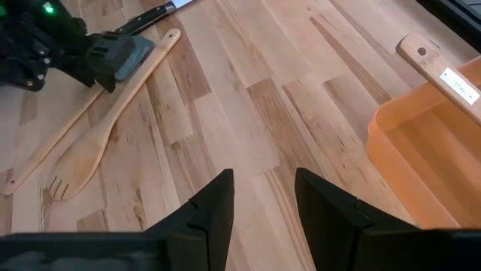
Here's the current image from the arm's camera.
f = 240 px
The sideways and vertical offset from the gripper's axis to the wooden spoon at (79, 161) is 9 in left and 4 in down.
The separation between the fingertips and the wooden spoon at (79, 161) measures 13 in.
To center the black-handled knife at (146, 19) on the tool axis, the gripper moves 7 in left and 4 in up.
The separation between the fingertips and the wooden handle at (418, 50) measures 8 in.
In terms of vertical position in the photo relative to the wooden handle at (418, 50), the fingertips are further down.
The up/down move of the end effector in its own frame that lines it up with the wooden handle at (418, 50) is 2 in up.
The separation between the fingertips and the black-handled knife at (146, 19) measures 16 in.
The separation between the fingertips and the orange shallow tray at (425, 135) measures 10 in.
